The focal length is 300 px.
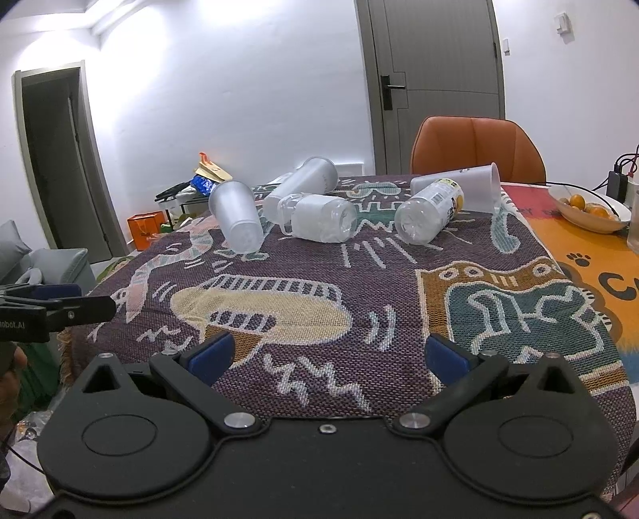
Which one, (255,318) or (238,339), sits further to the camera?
(255,318)

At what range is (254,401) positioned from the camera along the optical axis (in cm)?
20.7

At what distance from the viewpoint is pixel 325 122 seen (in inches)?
70.00

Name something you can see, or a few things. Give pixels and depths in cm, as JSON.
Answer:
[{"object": "purple patterned woven tablecloth", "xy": [360, 288], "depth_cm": 31.7}]

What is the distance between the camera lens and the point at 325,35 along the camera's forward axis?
1474 millimetres

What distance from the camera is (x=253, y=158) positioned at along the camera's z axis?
1.990m

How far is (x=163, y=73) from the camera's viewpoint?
5.621 ft

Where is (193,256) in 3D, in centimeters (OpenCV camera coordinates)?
(-21.3, -1.4, 44.2)

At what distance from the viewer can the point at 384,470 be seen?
4.3 cm

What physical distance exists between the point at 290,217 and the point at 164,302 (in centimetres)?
21.1

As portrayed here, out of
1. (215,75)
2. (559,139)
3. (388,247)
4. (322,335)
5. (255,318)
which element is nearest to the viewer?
(322,335)

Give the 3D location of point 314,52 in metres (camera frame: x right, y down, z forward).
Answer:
(-0.085, -1.357, 1.545)

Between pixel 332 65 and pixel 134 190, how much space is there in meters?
2.045

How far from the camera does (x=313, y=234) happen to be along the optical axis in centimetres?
41.5

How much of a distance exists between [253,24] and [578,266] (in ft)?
7.179

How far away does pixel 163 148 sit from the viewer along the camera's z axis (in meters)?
2.045

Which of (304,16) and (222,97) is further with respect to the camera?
(222,97)

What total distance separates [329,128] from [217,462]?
77.95 inches
